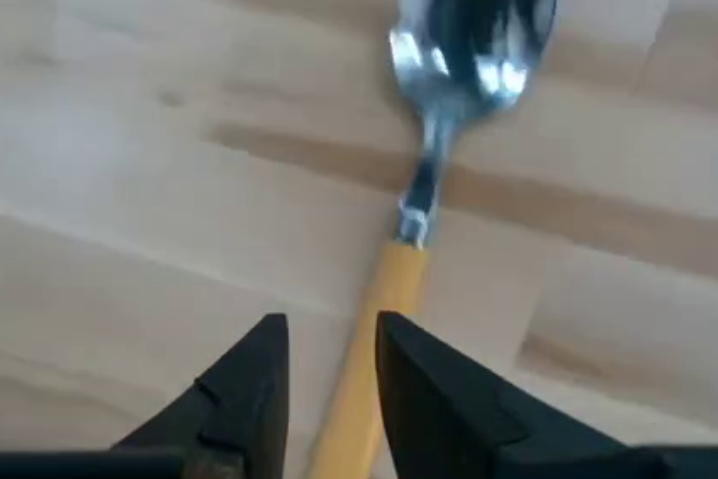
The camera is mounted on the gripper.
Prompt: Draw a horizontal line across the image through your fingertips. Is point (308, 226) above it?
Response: yes

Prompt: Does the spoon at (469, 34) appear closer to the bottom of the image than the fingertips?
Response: no

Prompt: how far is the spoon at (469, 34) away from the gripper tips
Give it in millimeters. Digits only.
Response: 94

